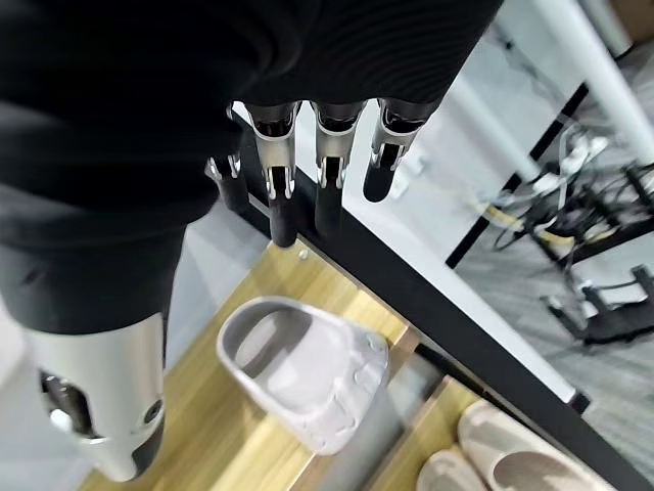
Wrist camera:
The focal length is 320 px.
Between the point at 370,285 and the point at 17,305, the one closer to the camera is the point at 17,305.
Relative to the camera, the point at 80,310 sits at a depth of 56mm.
Of the point at 24,269 and the point at 414,106, the camera is closer to the point at 24,269.
distance from the point at 80,310 to the point at 432,301 is roughly 201mm
The distance from the camera to the point at 400,104 is 92mm.
Relative to the camera, the point at 432,301 sits at a depth of 216mm.
